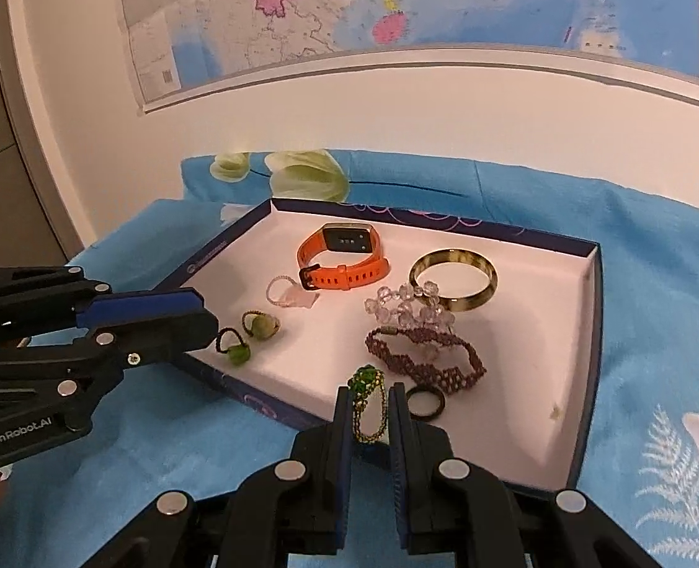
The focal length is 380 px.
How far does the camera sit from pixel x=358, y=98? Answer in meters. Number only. 0.361
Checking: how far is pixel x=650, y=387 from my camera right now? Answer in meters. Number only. 0.158
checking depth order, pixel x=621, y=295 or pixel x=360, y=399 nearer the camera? pixel x=360, y=399
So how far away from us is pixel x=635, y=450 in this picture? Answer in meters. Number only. 0.135
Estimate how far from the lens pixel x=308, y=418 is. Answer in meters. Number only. 0.167
